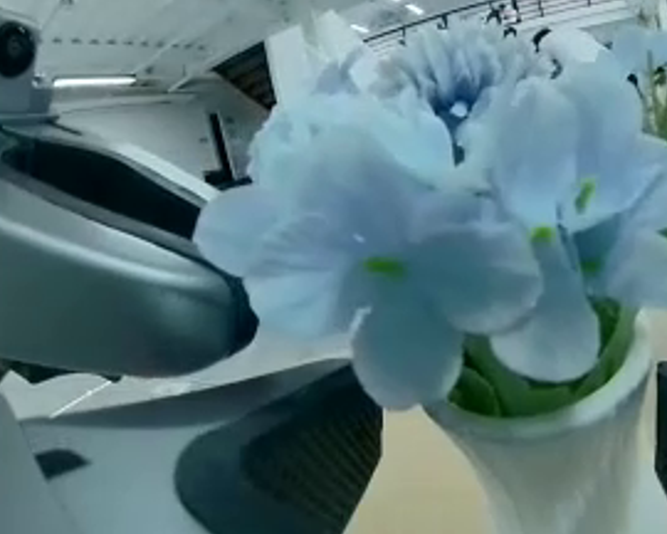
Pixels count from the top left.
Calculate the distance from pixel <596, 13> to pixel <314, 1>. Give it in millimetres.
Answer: approx 4029 millimetres
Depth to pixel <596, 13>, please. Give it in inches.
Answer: Looks like 141.3 inches.
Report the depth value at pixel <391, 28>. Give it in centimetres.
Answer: It's about 468.0 centimetres away.
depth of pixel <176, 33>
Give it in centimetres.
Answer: The camera is 453.6 centimetres from pixel <176, 33>.
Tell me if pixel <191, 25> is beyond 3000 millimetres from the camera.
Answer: Yes
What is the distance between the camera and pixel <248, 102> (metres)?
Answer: Around 6.219 metres.
